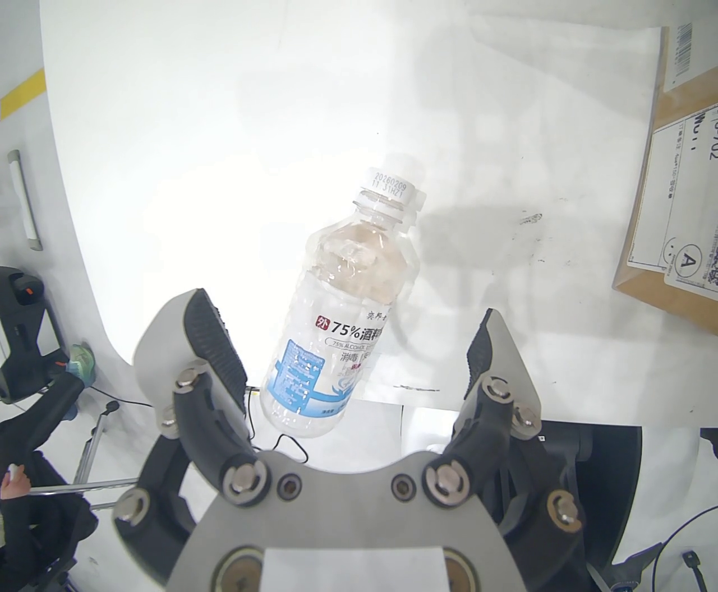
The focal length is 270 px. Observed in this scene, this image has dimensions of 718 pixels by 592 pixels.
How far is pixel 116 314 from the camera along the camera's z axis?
29.1cm

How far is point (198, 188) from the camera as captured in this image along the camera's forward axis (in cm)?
21.9

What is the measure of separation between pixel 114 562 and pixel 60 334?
2.212 metres

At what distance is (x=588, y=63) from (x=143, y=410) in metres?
1.820

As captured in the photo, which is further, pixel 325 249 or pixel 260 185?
pixel 260 185

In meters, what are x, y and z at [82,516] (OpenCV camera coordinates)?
(-1.170, 0.952, 1.029)

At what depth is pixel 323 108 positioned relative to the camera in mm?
184

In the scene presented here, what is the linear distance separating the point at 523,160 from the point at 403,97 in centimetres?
9.1

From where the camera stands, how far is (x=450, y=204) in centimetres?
19.1

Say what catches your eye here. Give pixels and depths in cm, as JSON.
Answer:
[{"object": "bottle", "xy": [349, 315], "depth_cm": 15.2}]

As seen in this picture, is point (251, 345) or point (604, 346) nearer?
point (604, 346)

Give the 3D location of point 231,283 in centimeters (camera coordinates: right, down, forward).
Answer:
(-10.5, -1.3, 23.8)

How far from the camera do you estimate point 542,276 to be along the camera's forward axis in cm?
18.9

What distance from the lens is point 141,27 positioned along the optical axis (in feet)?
0.626

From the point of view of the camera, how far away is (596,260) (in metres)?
0.179

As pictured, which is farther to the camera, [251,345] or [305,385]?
[251,345]

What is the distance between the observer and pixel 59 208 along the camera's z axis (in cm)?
110.2

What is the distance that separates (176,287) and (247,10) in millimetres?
232
